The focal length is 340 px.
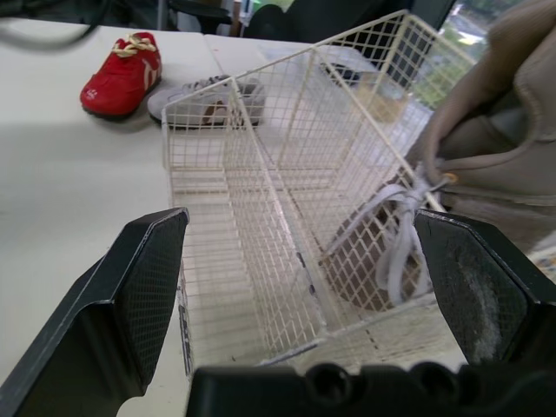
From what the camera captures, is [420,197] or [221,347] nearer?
[420,197]

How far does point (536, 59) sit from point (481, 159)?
0.045 metres

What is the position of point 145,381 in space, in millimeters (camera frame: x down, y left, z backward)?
(36, 27, -68)

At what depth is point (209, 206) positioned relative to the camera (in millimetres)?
367

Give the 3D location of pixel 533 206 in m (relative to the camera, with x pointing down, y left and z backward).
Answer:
(0.000, -0.119, -0.153)

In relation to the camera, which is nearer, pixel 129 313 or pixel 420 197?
pixel 129 313

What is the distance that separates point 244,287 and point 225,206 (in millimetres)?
101

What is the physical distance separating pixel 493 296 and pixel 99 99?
45.9cm

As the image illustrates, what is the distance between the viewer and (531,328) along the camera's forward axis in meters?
0.059

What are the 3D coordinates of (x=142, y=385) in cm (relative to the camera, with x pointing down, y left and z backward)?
(3.7, 2.7, -6.8)

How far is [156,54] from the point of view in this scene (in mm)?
488

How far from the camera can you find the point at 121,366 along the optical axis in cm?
6.3

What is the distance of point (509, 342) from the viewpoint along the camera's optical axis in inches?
2.47

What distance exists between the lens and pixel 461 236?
0.078 metres

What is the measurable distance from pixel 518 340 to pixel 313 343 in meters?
0.106

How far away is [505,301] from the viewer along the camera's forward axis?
0.209ft

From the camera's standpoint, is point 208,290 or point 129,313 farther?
point 208,290

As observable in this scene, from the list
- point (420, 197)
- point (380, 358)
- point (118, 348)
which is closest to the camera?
point (118, 348)

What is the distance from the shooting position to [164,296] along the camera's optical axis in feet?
0.264

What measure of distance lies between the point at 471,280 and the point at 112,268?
0.075 metres

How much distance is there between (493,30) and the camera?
0.133 m

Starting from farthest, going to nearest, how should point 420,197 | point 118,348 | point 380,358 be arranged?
1. point 380,358
2. point 420,197
3. point 118,348

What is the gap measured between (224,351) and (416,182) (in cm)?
19.2
